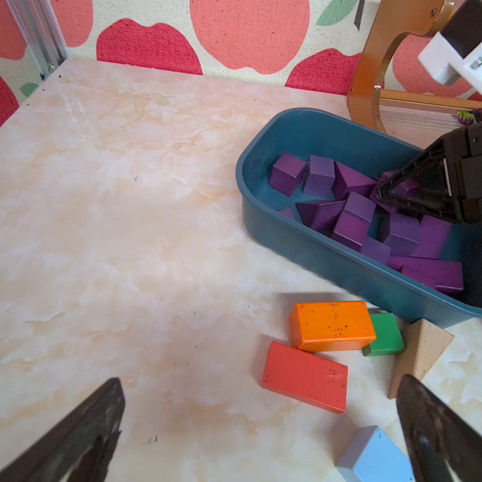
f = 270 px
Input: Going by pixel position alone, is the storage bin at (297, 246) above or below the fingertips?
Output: above
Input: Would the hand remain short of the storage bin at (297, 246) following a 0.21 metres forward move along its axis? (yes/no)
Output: no
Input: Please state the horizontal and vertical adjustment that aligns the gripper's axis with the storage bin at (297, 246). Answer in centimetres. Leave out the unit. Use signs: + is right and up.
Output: 3.5, -2.6
